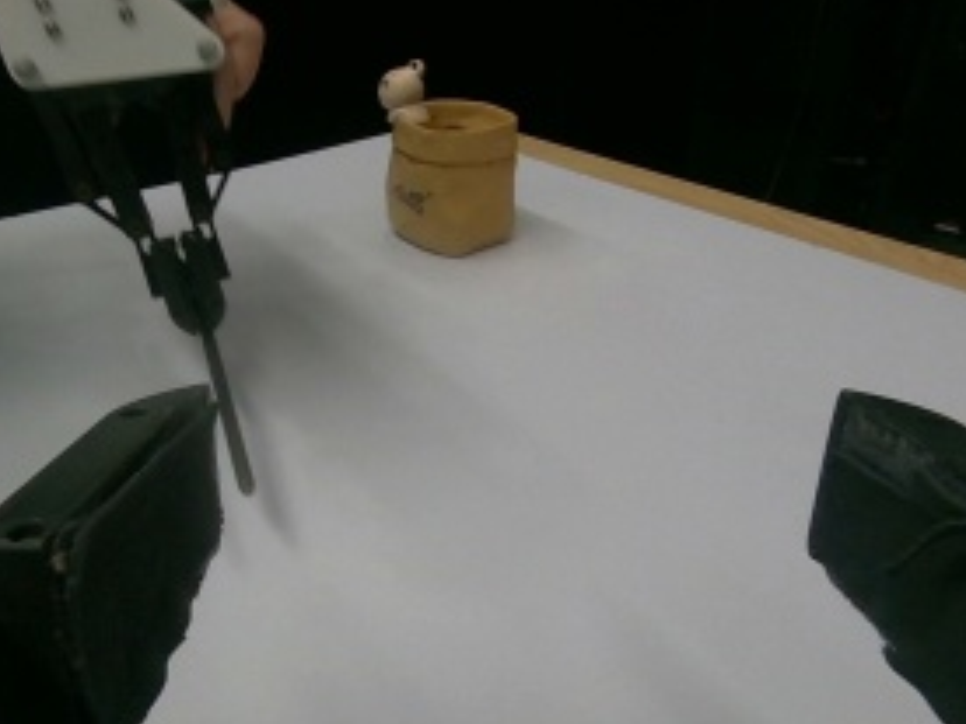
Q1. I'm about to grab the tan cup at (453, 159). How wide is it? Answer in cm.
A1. about 7.4 centimetres

